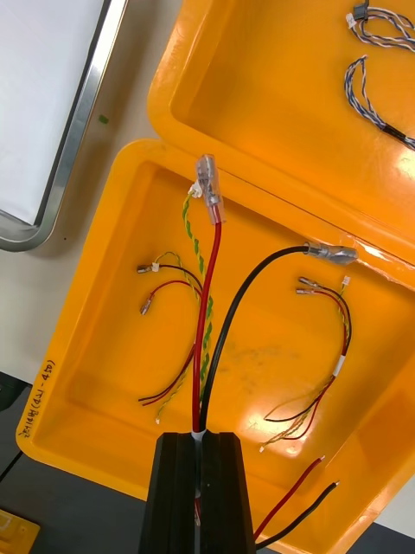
[request] Could you figure out which of the spot at <347, 529> and the spot at <235, 171> is farther away?
1: the spot at <347, 529> 2: the spot at <235, 171>
[reply] 1
[request] Which one's nearer, the spot at <133, 519> or the spot at <354, 186>?
1: the spot at <354, 186> 2: the spot at <133, 519>
[reply] 1
[request] Please tell me the depth of the spot at <303, 292> as seen from the camera.
1: 499 millimetres 2: 316 millimetres
[reply] 2
[request] Can you tell how far the spot at <54, 149> is from the camera?
1: 289 millimetres 2: 156 millimetres 3: 991 millimetres 4: 535 millimetres
[reply] 1
[request] Camera-to-spot at <123, 86> range?
1: 507 millimetres 2: 275 millimetres 3: 933 millimetres
[reply] 2
[request] what is distance between the spot at <123, 86> and the spot at <235, 171>
1: 68 millimetres 2: 36 millimetres 3: 246 millimetres 4: 130 millimetres
[reply] 4
[request] Find the distance between the spot at <347, 529> and the spot at <133, 519>.
1: 755 millimetres 2: 1487 millimetres
[reply] 2
